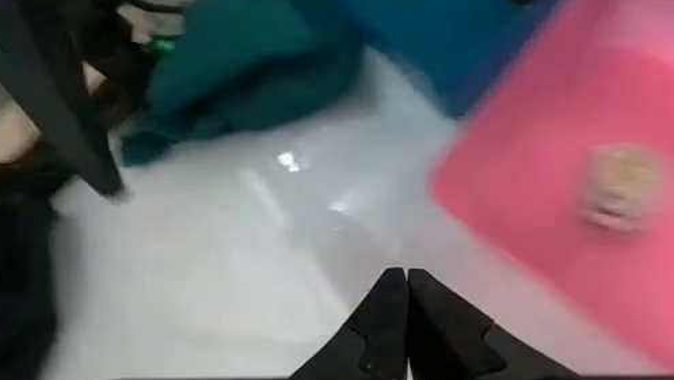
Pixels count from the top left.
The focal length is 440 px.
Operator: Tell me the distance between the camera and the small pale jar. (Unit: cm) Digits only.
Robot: 21.0
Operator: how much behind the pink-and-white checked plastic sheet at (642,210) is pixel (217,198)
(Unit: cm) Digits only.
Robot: Can't see any pink-and-white checked plastic sheet
